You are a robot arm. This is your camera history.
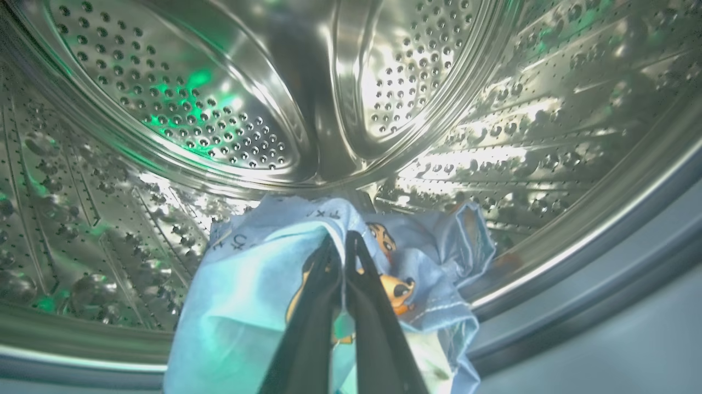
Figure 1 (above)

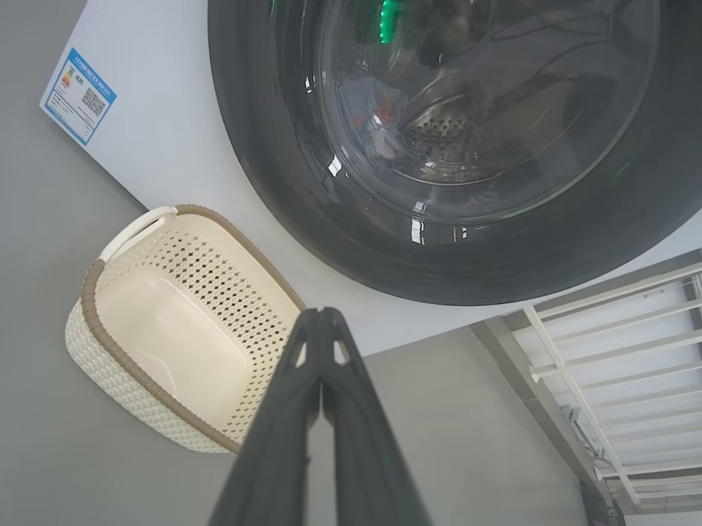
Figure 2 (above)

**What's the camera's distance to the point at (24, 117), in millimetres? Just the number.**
411

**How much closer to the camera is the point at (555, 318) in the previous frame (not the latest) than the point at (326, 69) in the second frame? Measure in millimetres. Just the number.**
253

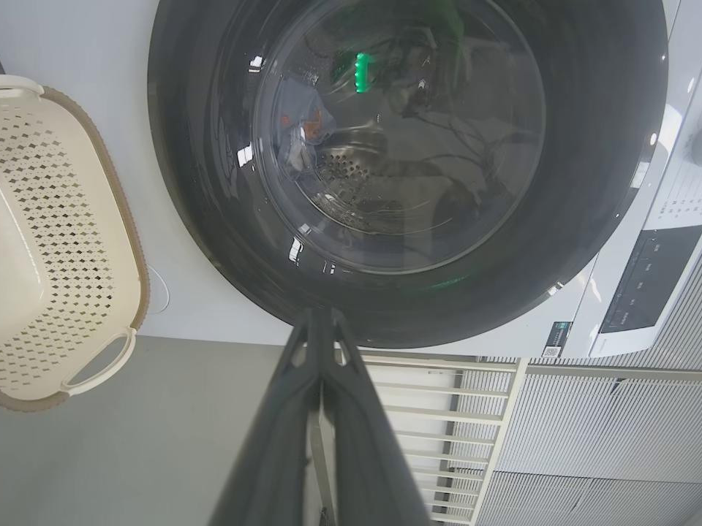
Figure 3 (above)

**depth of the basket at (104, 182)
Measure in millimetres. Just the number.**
388

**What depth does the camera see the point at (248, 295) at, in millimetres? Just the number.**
416

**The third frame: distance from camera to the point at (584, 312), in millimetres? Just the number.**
437

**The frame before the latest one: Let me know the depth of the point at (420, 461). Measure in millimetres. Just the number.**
784

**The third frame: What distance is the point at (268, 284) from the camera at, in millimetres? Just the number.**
406

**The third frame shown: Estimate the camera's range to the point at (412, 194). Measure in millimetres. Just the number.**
400

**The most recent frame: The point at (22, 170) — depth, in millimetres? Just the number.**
371

